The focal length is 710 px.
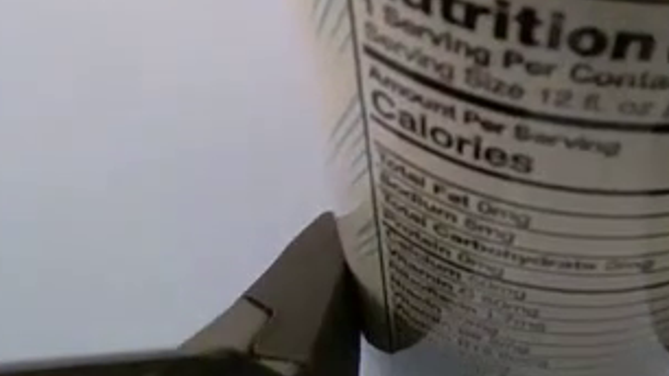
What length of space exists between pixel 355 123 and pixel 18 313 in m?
0.17

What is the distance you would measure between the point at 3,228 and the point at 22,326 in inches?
1.34

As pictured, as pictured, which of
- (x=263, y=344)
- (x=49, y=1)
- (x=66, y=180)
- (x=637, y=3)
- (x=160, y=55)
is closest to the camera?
(x=637, y=3)

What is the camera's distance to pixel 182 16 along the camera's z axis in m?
0.27

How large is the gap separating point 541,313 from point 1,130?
221mm

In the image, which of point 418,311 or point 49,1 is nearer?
point 418,311

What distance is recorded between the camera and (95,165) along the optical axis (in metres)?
0.24

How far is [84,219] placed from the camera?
0.23 metres

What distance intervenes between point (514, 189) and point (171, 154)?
18.7cm

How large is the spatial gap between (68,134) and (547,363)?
202 mm

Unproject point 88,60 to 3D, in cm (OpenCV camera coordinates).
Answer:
(-8.3, -4.5, 26.2)

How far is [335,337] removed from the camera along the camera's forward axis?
8.2 centimetres

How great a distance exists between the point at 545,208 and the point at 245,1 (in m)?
0.23

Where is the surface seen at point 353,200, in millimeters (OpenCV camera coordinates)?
(2, 1, 76)

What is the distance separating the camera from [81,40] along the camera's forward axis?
26.8 centimetres

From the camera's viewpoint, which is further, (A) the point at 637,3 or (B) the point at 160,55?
(B) the point at 160,55

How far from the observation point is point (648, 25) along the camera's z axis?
44 millimetres

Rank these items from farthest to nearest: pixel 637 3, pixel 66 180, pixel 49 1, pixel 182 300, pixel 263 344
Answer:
pixel 49 1 → pixel 66 180 → pixel 182 300 → pixel 263 344 → pixel 637 3

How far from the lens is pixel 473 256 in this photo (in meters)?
0.07

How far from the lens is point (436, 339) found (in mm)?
83

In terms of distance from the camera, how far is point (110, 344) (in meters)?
0.20

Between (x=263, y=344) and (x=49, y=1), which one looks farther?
(x=49, y=1)

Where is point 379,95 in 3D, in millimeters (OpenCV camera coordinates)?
(4, -8, 60)
